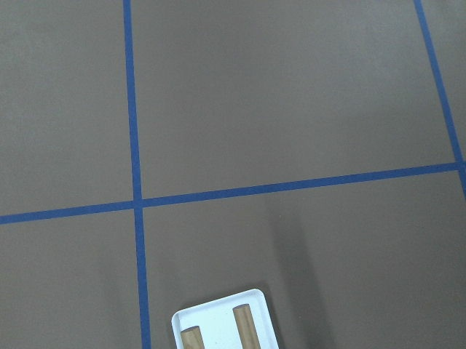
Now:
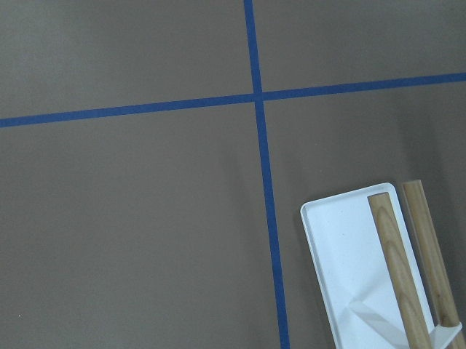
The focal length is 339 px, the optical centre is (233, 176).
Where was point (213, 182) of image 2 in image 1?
[89, 289]
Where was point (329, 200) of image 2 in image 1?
[202, 307]
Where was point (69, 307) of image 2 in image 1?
out of view
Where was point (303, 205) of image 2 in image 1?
[175, 314]
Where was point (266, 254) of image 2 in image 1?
out of view
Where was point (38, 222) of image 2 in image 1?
out of view
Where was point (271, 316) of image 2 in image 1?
out of view
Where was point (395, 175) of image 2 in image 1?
[266, 280]
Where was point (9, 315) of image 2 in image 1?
out of view
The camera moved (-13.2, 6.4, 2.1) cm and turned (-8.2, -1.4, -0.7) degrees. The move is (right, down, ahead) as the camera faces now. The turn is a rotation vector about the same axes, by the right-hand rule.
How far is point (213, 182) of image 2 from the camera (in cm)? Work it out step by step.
In image 1: (89, 289)
Lens distortion: small
Corrected for the turn = (89, 289) rotated by (8.2, 1.4, 0.7) degrees = (103, 235)
Disparity in x = 103 − 213 = -110 px
Pixels from centre = 103 − 233 = -130 px
Depth = (focal length × move right − pixels from centre × move ahead) ÷ disparity = (339 × (-13.2) − (-130) × 2.1) ÷ (-110) = (-4474.8 − (-273)) ÷ (-110) = -4201.8 ÷ (-110) = 38.2 cm
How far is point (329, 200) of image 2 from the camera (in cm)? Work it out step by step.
In image 1: (202, 307)
Lens distortion: small
Corrected for the turn = (202, 307) rotated by (8.2, 1.4, 0.7) degrees = (210, 253)
Disparity in x = 210 − 329 = -119 px
Pixels from centre = 210 − 233 = -23 px
Depth = (focal length × move right − pixels from centre × move ahead) ÷ disparity = (339 × (-13.2) − (-23) × 2.1) ÷ (-119) = (-4474.8 − (-48.3)) ÷ (-119) = -4426.5 ÷ (-119) = 37.2 cm
